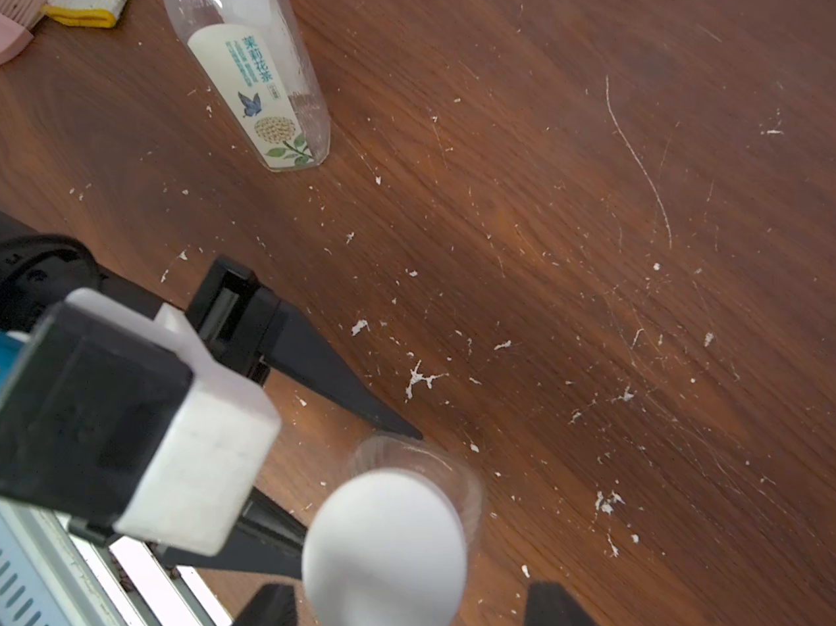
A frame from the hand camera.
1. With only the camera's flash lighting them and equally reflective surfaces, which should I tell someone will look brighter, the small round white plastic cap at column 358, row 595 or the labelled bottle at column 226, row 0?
the small round white plastic cap
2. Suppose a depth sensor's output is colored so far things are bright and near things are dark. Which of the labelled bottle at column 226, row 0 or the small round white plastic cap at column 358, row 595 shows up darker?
the small round white plastic cap
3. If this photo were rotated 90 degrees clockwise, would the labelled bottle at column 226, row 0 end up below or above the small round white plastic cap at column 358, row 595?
above
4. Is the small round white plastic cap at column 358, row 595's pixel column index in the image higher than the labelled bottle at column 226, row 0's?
yes
